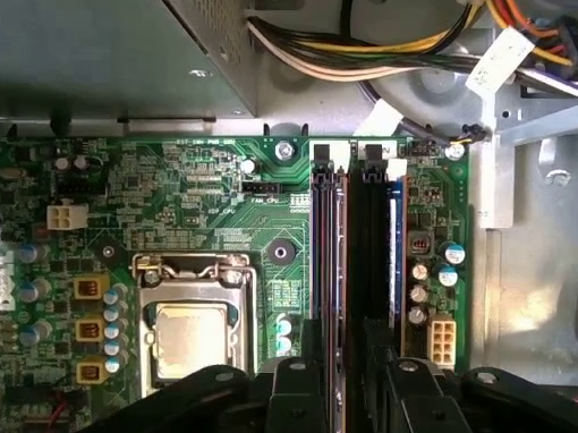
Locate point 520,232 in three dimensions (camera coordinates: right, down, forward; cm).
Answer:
(10.8, 0.8, 20.4)

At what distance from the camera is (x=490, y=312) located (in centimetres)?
20.5

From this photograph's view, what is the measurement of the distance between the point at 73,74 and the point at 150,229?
0.082 m

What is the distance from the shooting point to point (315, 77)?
19.7 cm

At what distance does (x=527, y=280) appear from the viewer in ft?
0.672

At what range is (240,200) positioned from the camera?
0.632 feet

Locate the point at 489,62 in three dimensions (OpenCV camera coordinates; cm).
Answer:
(7.4, -5.7, 16.0)

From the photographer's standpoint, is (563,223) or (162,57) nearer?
(162,57)

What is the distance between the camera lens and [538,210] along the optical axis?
0.203 meters

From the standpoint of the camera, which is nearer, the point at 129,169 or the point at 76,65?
the point at 76,65

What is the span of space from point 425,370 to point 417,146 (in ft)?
0.330

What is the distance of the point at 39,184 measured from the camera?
19.7 cm

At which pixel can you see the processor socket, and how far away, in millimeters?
[192,334], 193 millimeters

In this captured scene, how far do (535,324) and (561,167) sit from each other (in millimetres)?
75

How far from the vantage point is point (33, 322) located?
20.1 centimetres

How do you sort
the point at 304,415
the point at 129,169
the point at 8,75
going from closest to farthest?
the point at 304,415 → the point at 8,75 → the point at 129,169

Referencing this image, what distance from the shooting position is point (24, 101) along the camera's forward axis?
6.53 inches

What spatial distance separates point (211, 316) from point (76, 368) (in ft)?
0.219
